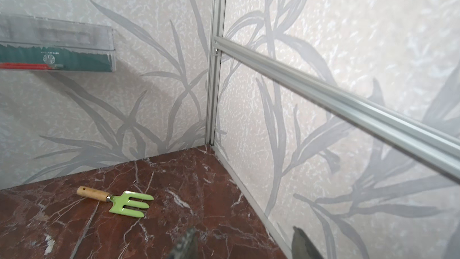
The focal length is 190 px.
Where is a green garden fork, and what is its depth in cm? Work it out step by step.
Position in the image: (122, 200)
Edge pixels: (78, 194), (149, 207)
Span in the image = √((149 - 78)² + (207 - 194)²) = 72 px
Actual span ≈ 18.5 cm
Depth = focal length × actual span / span in the image = 190 × 18.5 / 72 = 48.8 cm
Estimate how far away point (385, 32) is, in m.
0.279
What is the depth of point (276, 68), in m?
0.413
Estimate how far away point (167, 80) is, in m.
0.651
